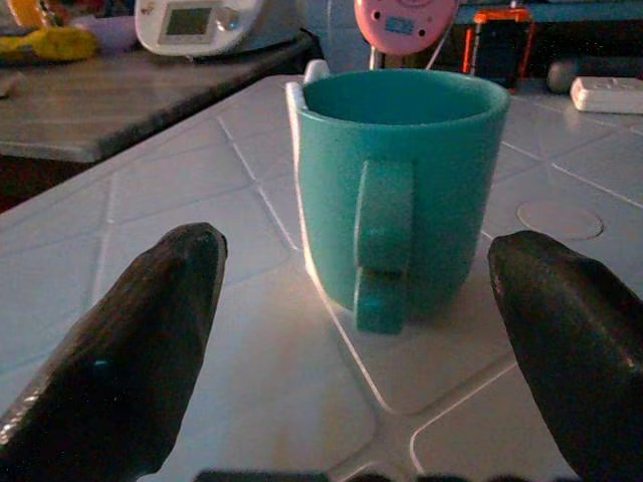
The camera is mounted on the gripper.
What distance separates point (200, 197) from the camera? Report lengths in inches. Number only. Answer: 11.2
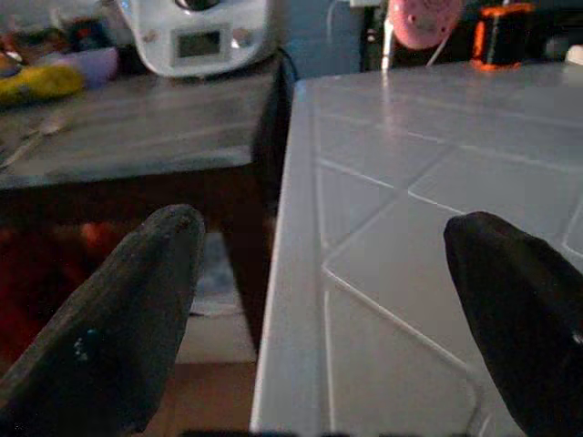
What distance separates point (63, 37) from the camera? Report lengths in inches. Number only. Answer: 37.1
